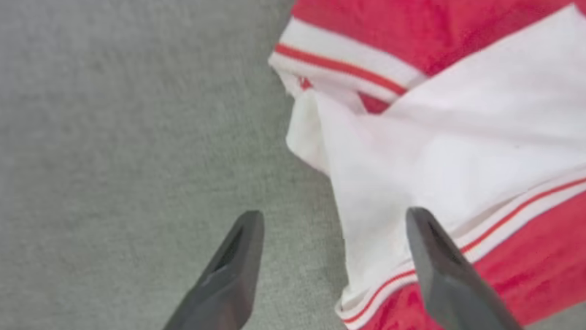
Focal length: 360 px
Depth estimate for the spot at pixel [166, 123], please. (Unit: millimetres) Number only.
146
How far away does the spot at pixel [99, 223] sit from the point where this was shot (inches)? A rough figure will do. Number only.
6
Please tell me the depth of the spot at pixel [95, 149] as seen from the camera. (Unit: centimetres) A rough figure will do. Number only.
15
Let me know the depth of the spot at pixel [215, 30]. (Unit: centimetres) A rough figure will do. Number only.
14
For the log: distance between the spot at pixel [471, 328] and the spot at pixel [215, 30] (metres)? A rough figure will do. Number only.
0.13
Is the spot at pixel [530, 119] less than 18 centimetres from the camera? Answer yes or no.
Yes.
